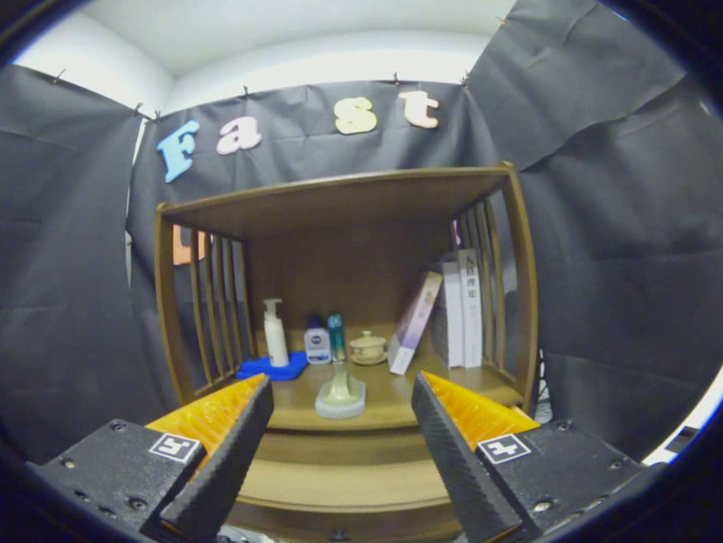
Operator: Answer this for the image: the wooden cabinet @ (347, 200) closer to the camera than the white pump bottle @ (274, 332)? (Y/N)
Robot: Y.
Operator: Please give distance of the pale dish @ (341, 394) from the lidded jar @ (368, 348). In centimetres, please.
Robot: Approximately 21.7 cm.
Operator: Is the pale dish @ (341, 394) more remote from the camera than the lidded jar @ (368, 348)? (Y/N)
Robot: N.
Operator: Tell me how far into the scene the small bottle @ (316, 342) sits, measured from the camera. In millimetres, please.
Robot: Approximately 635 mm.
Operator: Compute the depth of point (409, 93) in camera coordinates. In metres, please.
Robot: Approximately 1.084 m.
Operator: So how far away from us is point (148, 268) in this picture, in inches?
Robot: Approximately 38.2 in.
